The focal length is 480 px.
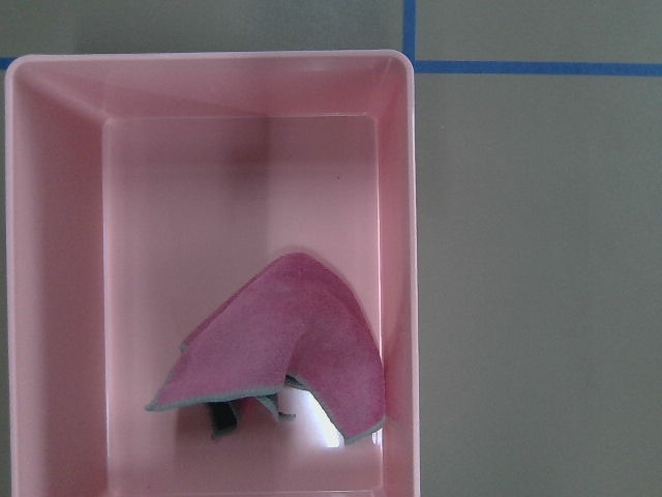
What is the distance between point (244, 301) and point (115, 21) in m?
0.253

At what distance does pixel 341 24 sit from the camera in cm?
39.2

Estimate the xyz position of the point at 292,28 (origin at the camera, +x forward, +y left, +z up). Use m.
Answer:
(0.391, 0.033, 0.179)

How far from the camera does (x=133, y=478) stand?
0.384 meters

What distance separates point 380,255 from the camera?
38.8 cm

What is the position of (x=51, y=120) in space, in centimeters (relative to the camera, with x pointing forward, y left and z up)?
(32.3, 19.0, 8.5)

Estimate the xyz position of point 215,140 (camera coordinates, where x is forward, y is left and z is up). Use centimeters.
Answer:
(38.8, 9.5, 8.6)

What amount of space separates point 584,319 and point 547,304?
0.033 m

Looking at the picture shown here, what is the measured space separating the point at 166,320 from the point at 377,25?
0.295 meters

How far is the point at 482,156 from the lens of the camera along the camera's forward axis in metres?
0.392

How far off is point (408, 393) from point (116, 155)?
29.0cm

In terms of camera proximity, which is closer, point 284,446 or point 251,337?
point 251,337

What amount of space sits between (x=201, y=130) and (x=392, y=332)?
0.220m

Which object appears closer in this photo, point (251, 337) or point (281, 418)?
point (251, 337)

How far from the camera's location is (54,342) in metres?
0.320

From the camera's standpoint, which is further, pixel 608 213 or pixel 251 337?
pixel 608 213

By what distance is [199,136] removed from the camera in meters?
0.388

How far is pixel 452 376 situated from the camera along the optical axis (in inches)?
15.39

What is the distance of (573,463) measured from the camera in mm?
391

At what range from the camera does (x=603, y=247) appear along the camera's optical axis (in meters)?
0.393

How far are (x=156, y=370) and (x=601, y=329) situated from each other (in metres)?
0.364
